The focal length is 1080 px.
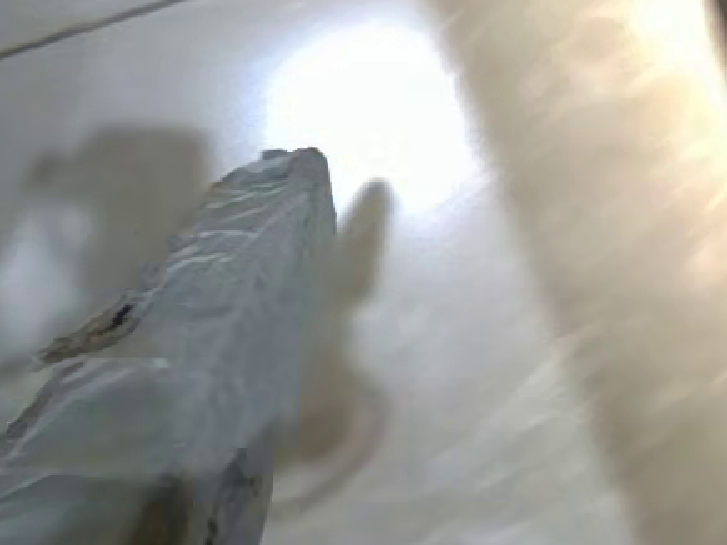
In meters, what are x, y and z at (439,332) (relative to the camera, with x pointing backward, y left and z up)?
(-0.593, -0.043, -0.033)

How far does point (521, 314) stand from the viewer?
59.6 centimetres

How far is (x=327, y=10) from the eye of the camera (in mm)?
573

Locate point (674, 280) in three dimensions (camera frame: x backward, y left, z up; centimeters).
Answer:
(-60.0, -18.0, -0.5)

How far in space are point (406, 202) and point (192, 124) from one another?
0.114 meters

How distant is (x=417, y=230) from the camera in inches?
23.10

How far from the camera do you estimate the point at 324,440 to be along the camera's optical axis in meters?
0.598

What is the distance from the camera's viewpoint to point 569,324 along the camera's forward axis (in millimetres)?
598

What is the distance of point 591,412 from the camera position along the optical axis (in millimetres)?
605

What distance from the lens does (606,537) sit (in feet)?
2.017

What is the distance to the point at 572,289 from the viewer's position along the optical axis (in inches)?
23.45

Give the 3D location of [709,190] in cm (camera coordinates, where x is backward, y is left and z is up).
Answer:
(-59.5, -20.0, 4.8)

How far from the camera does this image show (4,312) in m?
0.575
